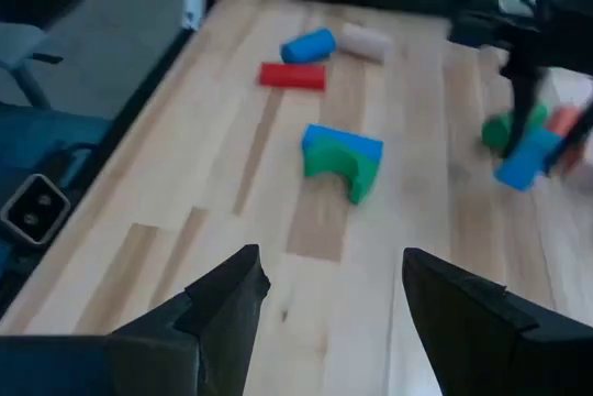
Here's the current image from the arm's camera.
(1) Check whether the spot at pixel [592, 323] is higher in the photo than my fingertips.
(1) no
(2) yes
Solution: 1
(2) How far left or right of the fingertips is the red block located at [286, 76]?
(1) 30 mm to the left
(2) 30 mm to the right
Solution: 1
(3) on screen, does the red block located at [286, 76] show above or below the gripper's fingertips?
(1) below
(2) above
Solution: 2
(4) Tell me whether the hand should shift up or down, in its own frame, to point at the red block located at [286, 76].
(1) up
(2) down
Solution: 1
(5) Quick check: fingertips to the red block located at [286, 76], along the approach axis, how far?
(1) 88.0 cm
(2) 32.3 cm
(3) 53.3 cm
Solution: 2
